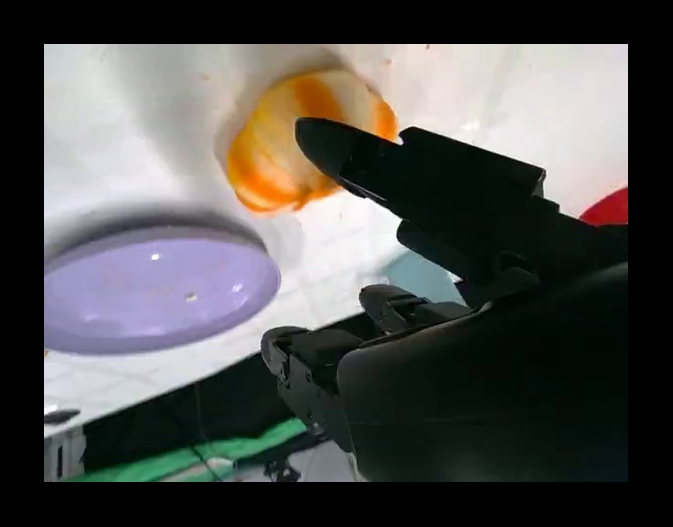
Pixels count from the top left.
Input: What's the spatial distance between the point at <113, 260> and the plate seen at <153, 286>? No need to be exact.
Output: 51 mm
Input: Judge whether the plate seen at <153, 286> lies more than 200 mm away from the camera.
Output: Yes
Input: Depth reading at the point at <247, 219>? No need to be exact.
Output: 282 mm
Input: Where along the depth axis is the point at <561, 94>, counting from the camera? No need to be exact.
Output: 282 mm
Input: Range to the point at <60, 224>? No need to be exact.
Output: 221 mm
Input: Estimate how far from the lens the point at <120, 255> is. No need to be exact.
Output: 261 mm
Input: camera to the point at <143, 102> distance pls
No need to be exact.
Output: 175 mm
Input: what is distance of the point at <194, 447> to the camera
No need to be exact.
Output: 787 mm
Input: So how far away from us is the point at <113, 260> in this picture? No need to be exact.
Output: 263 mm
